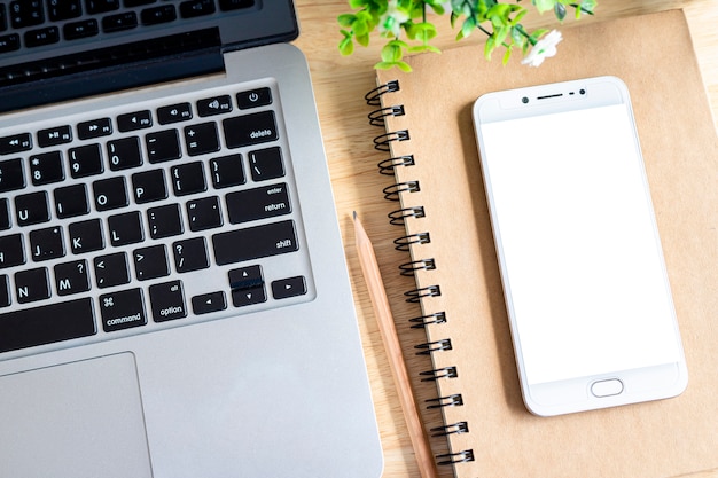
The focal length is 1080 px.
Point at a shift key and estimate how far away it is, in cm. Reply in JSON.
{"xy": [255, 242], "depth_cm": 51.4}
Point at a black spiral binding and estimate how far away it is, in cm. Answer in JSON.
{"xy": [416, 263], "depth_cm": 53.2}
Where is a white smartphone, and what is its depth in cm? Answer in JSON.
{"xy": [578, 247], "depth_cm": 52.6}
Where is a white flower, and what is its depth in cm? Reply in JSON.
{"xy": [543, 49], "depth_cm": 49.2}
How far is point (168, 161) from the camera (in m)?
0.523
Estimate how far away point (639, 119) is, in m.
0.538
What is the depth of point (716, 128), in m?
0.544
